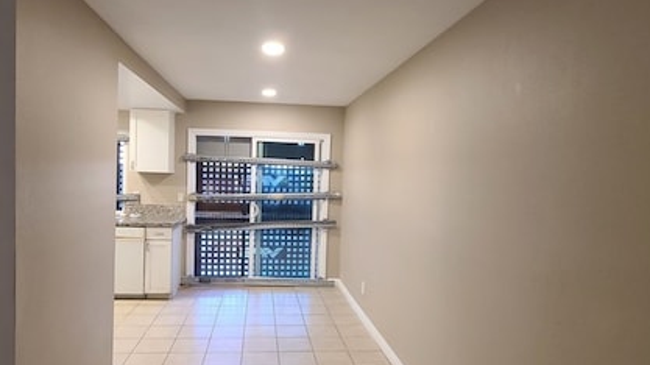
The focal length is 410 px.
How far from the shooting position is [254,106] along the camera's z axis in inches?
206

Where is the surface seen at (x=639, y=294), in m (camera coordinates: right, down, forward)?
(0.89, 0.32, 1.22)

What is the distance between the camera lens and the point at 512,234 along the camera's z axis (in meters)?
1.83

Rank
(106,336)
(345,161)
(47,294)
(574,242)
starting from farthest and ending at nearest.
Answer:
(345,161) → (106,336) → (47,294) → (574,242)

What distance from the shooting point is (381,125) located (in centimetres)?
384

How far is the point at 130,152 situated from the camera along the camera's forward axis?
4.90 meters

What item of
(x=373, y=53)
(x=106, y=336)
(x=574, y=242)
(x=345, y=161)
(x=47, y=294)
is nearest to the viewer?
(x=574, y=242)

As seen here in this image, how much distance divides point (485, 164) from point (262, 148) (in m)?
3.72

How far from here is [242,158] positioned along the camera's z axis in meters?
5.29

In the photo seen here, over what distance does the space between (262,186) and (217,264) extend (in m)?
1.22

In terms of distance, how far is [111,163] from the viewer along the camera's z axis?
2.60 meters

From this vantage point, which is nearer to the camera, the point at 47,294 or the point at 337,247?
the point at 47,294

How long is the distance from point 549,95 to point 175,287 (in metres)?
4.40

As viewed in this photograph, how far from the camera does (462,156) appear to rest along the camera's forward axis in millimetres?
2295

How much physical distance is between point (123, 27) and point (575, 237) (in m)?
2.61

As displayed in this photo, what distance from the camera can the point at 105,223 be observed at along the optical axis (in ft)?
8.24

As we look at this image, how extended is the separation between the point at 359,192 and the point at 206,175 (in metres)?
2.07

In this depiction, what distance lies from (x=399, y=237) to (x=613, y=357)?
1971 millimetres

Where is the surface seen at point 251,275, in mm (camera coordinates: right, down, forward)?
(-1009, 1259, 5441)

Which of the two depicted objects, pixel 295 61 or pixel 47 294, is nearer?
pixel 47 294

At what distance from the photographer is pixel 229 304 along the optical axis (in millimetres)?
4475

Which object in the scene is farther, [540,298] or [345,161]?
[345,161]

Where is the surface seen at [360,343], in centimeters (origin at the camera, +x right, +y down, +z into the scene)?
(31, 143, 360)
